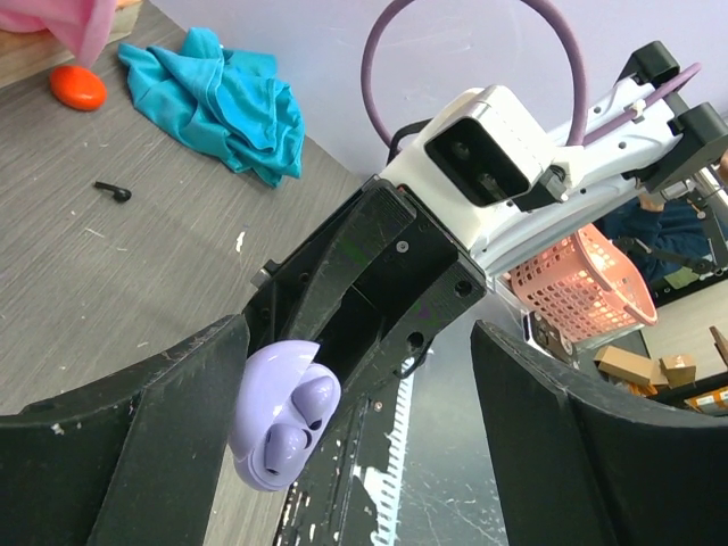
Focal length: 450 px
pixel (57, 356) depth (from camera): 13 in.
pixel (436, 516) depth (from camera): 20 in.
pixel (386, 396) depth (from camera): 21 in.
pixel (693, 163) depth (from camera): 14 in.
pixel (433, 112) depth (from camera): 28 in.
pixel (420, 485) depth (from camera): 20 in.
